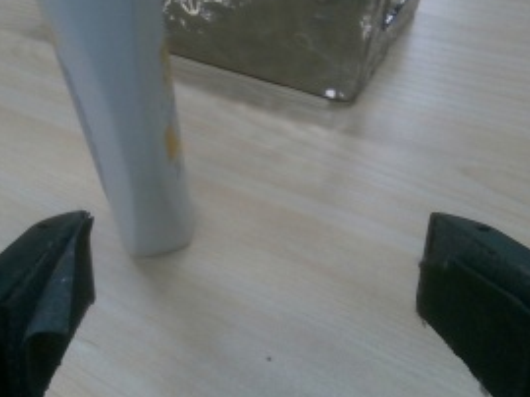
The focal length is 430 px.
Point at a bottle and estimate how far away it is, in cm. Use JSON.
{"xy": [99, 2], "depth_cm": 10.5}
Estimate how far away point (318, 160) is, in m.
0.222
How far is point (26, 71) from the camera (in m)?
0.293
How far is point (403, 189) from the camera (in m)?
0.206
